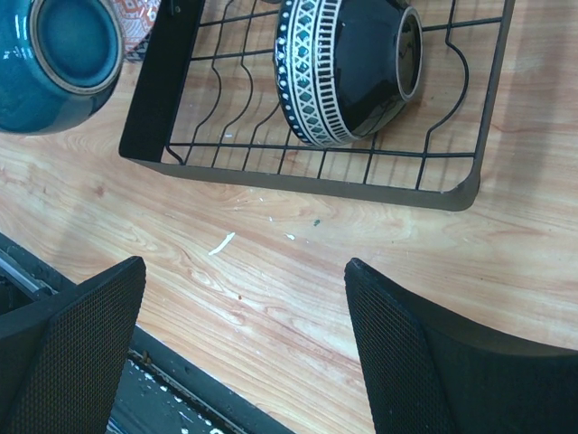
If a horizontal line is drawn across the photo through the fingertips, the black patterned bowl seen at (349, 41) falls above it.
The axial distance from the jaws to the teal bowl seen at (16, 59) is 10.6 centimeters.
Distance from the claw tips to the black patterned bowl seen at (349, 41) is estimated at 13.5 centimeters.
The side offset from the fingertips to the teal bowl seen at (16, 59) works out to 11.8 centimeters left.
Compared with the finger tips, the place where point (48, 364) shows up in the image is lower.
